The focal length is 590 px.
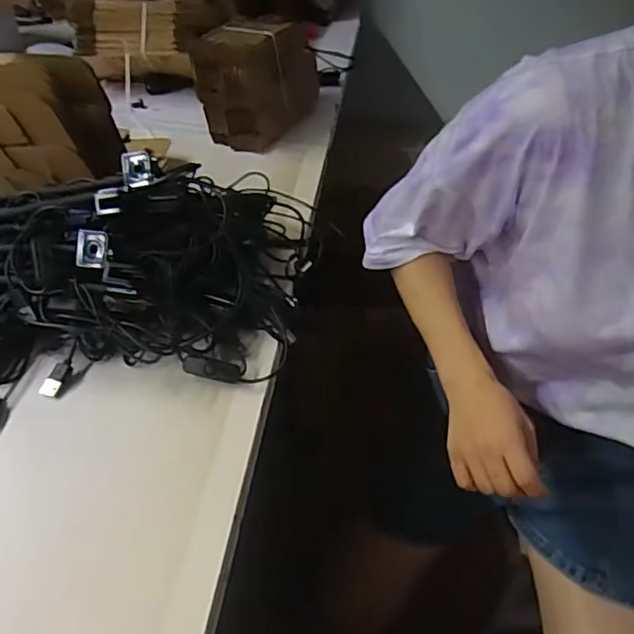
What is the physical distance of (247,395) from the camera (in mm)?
459

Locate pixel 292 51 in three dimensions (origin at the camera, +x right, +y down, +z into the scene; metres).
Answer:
(-0.036, -0.387, 0.863)

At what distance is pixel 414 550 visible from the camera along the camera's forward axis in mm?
766

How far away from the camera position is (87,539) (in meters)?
0.369

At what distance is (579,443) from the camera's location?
679 mm

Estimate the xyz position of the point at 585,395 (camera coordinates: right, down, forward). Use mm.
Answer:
(268, 78, 591)

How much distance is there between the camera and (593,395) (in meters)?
0.588

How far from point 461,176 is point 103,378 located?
33.1 centimetres

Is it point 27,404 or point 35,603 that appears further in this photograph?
point 27,404

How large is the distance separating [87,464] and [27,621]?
0.106 meters

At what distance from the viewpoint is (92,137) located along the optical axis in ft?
1.827

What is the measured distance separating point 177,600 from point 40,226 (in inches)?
12.20

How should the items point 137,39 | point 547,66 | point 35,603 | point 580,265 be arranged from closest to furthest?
point 35,603 < point 547,66 < point 580,265 < point 137,39

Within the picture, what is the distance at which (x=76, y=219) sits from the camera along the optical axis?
489 millimetres

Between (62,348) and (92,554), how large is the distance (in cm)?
17.8

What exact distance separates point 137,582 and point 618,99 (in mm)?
442

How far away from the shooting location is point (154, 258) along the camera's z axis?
482 mm

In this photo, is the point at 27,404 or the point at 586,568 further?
the point at 586,568

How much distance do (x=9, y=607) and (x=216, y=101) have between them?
62.7 centimetres

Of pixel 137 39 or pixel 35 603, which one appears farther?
pixel 137 39

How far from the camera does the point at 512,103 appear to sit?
0.428 meters

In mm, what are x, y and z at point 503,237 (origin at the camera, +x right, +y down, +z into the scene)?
(180, -77, 571)

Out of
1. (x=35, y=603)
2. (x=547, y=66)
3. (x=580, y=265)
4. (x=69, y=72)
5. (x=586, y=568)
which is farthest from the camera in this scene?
(x=586, y=568)
